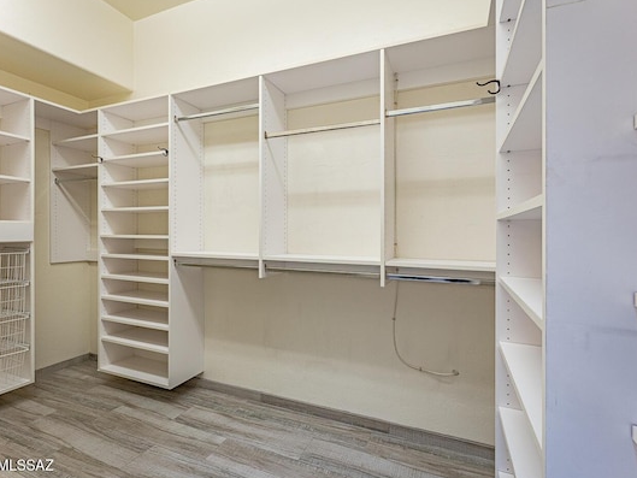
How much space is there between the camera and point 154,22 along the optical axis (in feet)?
9.33

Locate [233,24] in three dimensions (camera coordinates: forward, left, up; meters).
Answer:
(2.49, 0.66, 1.68)

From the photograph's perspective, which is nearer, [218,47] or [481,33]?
[481,33]

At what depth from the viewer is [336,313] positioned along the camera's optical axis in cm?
220

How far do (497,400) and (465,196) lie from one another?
105 cm

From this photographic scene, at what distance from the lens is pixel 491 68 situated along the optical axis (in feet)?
5.59

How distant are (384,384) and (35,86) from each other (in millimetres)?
3723

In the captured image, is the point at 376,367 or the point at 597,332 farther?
the point at 376,367

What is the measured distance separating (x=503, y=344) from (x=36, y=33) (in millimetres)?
3510

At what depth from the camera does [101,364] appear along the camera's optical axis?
8.67 feet

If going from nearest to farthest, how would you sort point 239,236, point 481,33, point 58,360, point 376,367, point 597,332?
1. point 597,332
2. point 481,33
3. point 376,367
4. point 239,236
5. point 58,360

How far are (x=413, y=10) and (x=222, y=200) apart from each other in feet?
6.06

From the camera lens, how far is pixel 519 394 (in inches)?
36.5

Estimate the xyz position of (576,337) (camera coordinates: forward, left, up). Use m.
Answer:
(0.61, -0.51, -0.19)

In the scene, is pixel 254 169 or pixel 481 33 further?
pixel 254 169

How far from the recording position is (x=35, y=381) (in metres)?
2.82

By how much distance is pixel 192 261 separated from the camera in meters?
2.34

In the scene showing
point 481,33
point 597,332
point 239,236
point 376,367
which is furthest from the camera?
point 239,236

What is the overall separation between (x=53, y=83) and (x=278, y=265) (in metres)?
2.66

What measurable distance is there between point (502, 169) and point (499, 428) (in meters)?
1.11

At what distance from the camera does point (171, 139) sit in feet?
7.69

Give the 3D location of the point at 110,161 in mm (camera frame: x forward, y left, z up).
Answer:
(2643, 1673, 625)

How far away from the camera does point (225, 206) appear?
2528 millimetres
